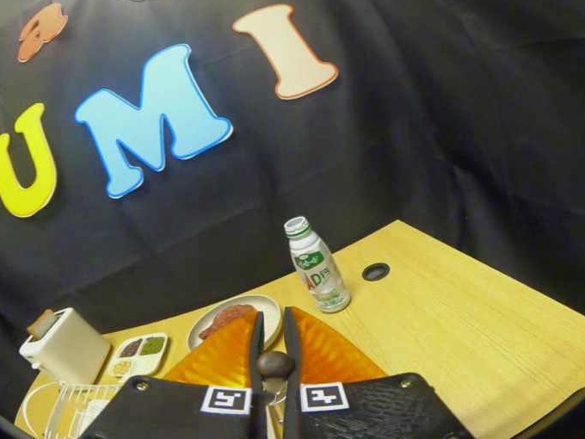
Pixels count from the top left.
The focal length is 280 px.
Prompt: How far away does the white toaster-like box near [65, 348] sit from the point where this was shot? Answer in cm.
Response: 38.6 centimetres

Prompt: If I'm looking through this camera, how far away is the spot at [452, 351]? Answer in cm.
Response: 26.9 centimetres

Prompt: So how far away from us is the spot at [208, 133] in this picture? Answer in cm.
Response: 57.4 centimetres

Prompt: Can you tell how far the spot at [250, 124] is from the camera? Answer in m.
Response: 0.583 metres

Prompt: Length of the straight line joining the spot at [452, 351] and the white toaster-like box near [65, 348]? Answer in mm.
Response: 690 millimetres

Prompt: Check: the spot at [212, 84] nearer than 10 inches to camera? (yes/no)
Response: No

